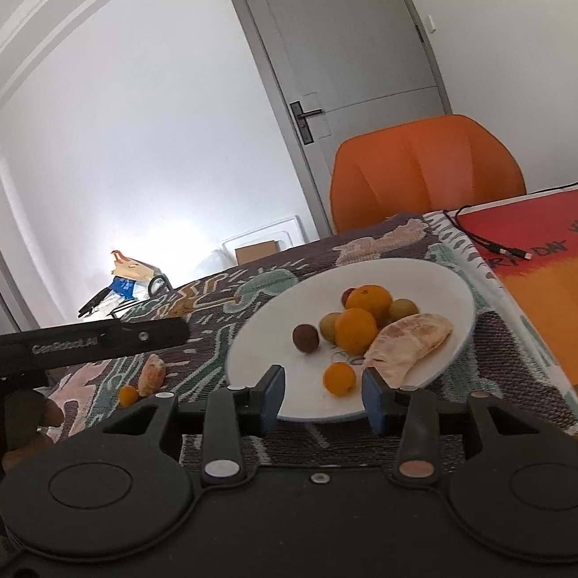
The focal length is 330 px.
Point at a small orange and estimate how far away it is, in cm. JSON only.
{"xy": [339, 379], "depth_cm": 22.6}
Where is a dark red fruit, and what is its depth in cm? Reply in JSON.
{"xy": [305, 337], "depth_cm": 28.9}
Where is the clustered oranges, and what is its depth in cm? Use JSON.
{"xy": [355, 330], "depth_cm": 25.5}
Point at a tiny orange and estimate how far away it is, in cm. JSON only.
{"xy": [128, 394], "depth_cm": 31.0}
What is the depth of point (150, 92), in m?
1.444
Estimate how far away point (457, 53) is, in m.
1.073
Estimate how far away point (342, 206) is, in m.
0.733
